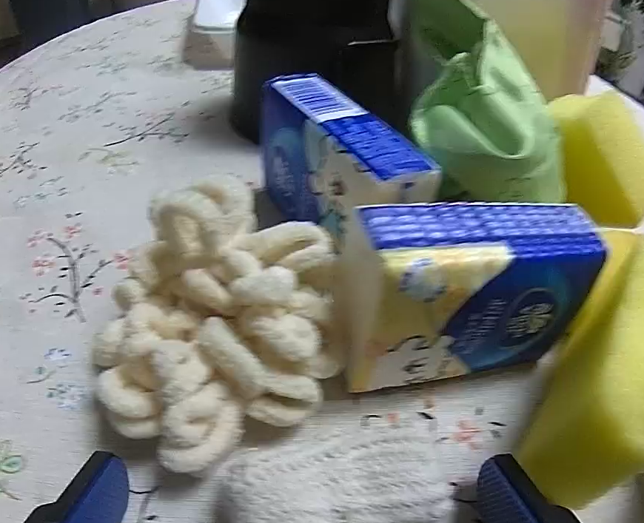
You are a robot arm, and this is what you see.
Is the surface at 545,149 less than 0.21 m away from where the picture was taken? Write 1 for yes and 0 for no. 1
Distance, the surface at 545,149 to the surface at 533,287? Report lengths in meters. 0.053 m
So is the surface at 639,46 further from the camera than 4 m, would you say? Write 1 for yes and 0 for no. 0
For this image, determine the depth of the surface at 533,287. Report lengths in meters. 0.112 m
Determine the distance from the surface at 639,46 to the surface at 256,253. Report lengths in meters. 2.696 m
